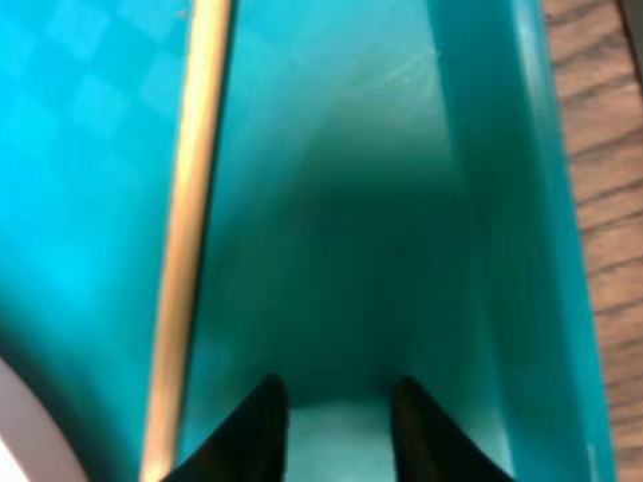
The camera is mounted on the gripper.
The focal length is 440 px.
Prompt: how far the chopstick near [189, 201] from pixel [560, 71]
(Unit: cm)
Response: 8.2

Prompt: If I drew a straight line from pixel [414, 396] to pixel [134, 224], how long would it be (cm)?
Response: 7.3

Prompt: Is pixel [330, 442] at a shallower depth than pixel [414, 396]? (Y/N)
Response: N

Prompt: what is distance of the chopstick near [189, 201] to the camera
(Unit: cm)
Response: 9.5

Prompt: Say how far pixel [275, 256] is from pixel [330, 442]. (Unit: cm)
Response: 4.7

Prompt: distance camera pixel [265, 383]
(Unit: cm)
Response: 8.7

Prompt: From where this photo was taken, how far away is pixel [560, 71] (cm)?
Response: 8.6

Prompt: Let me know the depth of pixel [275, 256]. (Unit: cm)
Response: 9.9

